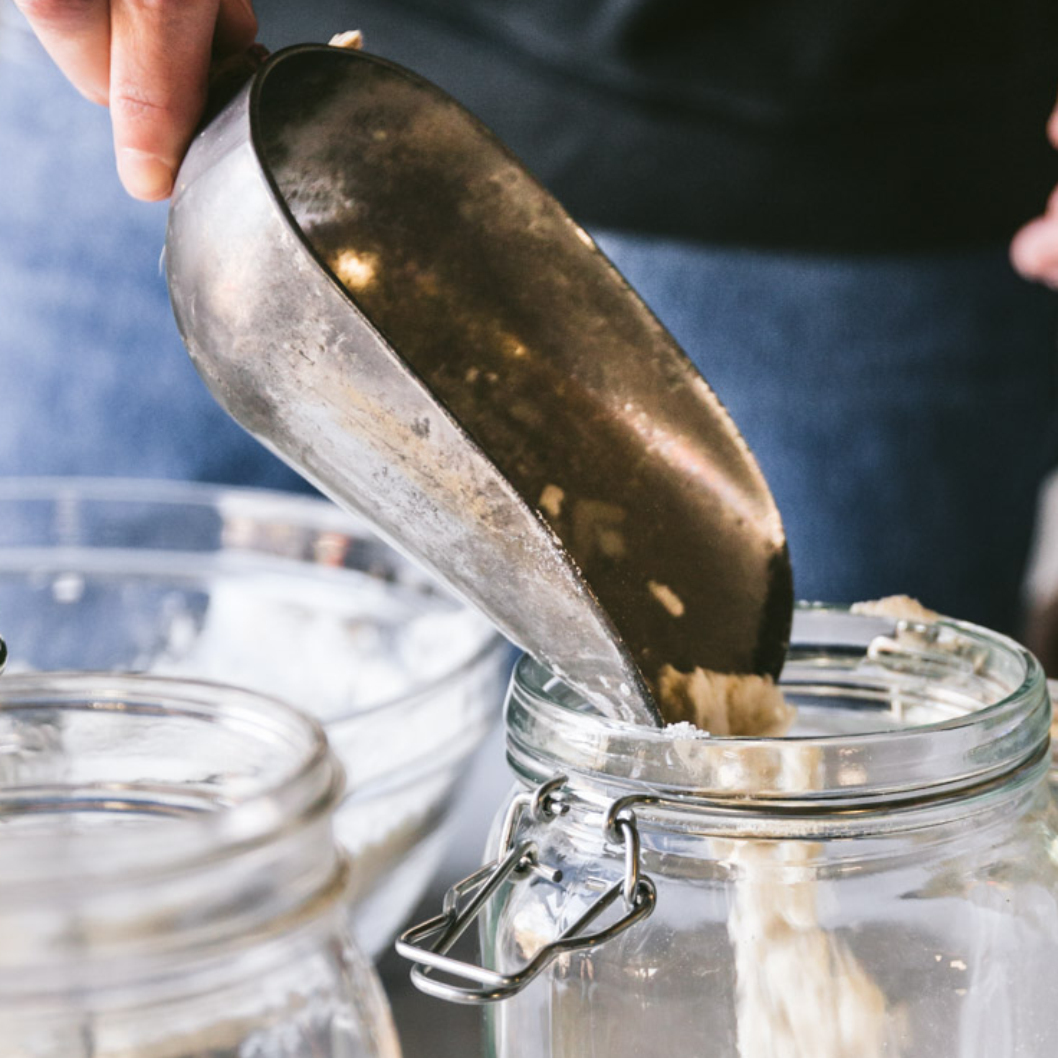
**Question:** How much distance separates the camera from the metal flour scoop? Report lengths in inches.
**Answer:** ~24.9 inches.

